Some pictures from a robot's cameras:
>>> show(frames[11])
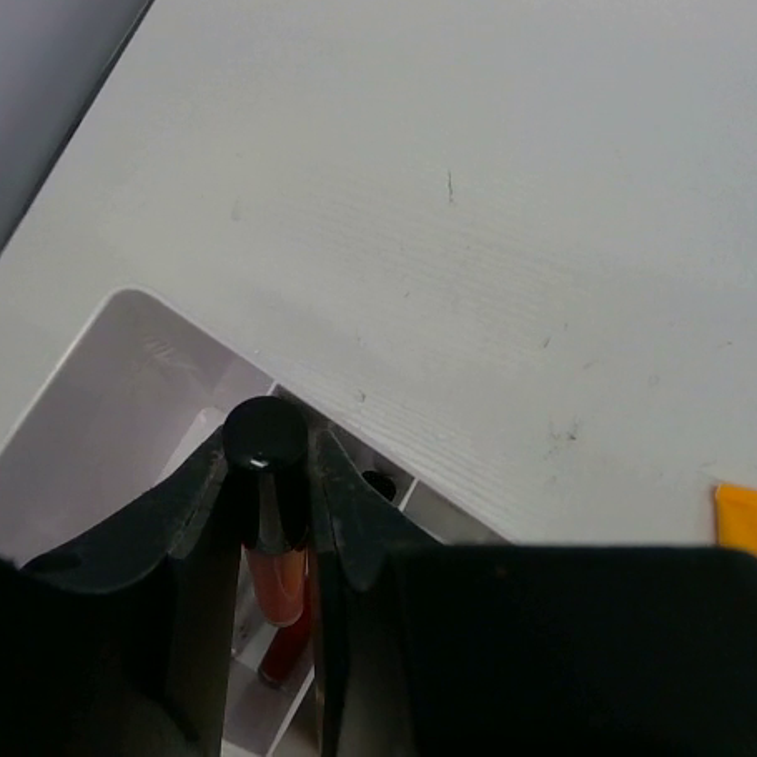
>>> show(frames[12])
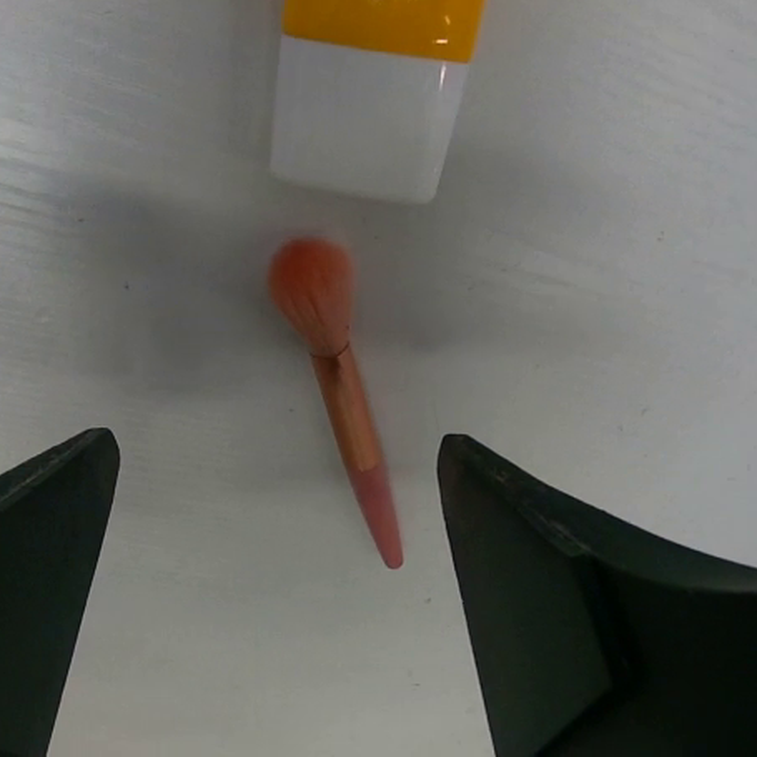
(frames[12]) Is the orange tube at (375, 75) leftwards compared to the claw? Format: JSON {"value": false}
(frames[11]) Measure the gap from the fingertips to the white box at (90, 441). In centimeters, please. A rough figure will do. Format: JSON {"value_cm": 8}
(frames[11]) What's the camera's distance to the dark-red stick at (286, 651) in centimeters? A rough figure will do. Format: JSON {"value_cm": 25}
